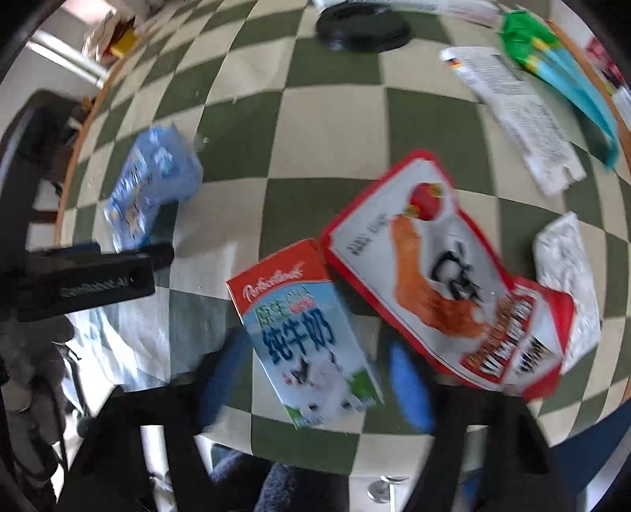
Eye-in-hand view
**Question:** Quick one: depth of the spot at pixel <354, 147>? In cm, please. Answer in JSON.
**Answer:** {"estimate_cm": 12.9}

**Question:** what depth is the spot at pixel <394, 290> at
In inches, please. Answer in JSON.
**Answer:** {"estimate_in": 4.7}

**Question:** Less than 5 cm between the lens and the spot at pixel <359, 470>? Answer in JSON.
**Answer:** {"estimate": false}

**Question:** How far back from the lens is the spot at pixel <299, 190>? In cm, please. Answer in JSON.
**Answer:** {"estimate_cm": 13.5}

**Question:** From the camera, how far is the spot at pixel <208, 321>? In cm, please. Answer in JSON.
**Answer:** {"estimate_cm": 14.5}

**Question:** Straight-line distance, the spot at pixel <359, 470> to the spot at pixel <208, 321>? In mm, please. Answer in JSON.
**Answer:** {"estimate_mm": 146}

